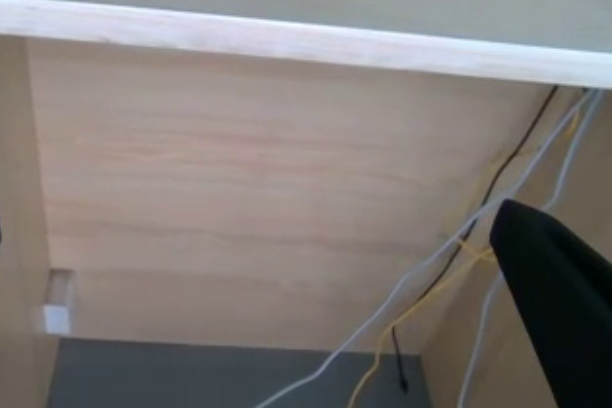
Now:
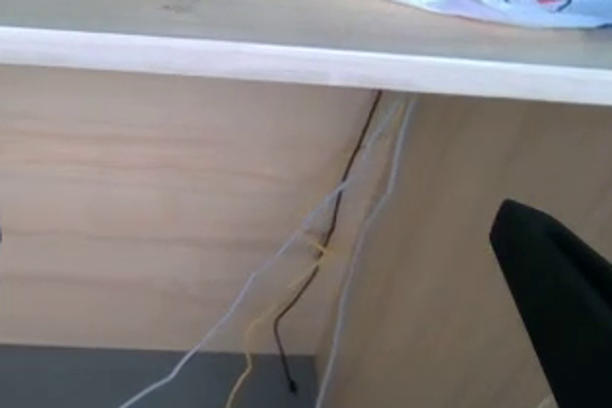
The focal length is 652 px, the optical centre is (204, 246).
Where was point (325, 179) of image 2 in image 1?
[469, 184]
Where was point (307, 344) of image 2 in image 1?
[416, 345]
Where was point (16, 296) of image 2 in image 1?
[140, 294]
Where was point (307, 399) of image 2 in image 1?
[424, 398]
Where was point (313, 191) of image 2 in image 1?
[457, 194]
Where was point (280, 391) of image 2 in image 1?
[394, 390]
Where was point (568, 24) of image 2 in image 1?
out of view
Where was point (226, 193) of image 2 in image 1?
[372, 195]
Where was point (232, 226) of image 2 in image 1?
[370, 227]
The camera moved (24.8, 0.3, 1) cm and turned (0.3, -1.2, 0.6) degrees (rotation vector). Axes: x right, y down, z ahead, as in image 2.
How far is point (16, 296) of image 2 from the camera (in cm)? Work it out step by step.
Same point in image 1: (140, 294)
Lens distortion: small
Without the rotation = (140, 294) rotated by (-0.3, 1.2, -0.6) degrees = (154, 298)
Disparity in x = 154 - 16 = 138 px
Pixels from centre = 154 - 204 = -50 px
Depth = (focal length · move right - pixels from centre · move ahead) / disparity = (652 · 24.8 - (-50) · 1) / 138 = (16169.6 - (-50)) / 138 = 16219.6 / 138 = 117.5 cm
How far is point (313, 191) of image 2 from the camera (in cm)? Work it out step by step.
Same point in image 1: (457, 194)
Lens distortion: small
Without the rotation = (457, 194) rotated by (-0.3, 1.2, -0.6) degrees = (472, 194)
Disparity in x = 472 - 313 = 159 px
Pixels from centre = 472 - 204 = 268 px
Depth = (focal length · move right - pixels from centre · move ahead) / disparity = (652 · 24.8 - 268 · 1) / 159 = (16169.6 - 268) / 159 = 15901.6 / 159 = 100.0 cm
